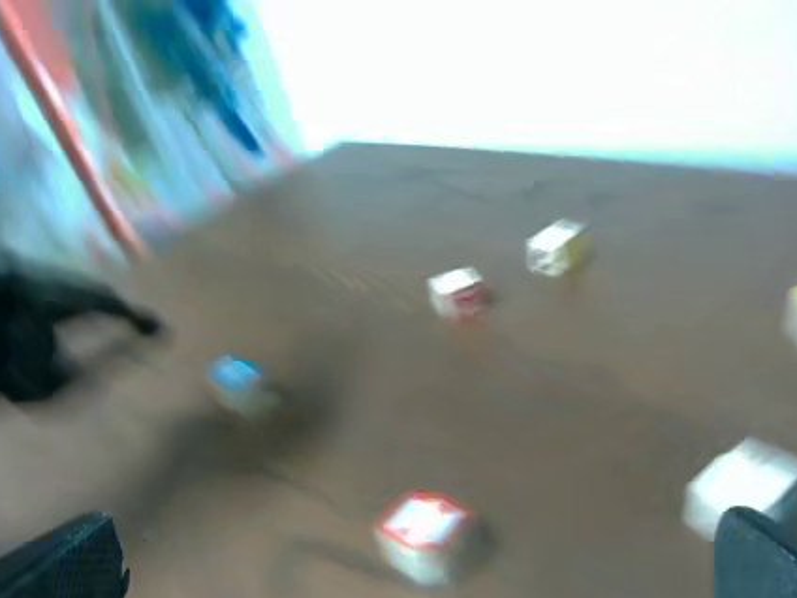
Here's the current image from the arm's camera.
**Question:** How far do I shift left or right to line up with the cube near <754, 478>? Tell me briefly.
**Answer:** Roughly 15.7 centimeters right.

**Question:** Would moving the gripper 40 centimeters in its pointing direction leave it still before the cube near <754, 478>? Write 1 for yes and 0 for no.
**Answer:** 0

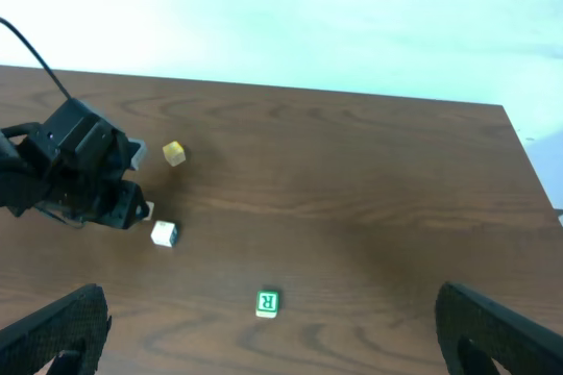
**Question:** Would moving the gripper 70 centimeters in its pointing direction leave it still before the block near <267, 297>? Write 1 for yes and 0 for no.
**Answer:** 0

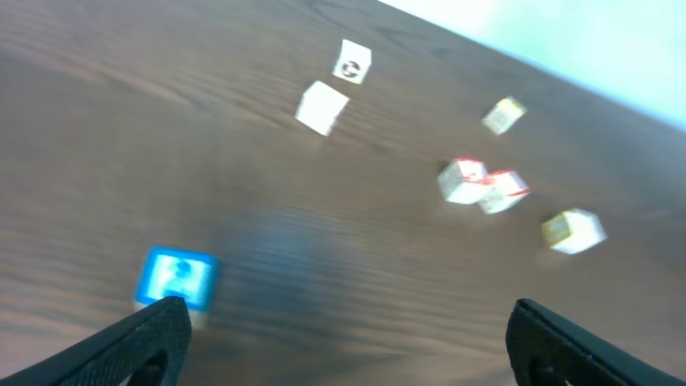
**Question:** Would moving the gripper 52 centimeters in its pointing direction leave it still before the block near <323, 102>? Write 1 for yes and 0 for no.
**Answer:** 0

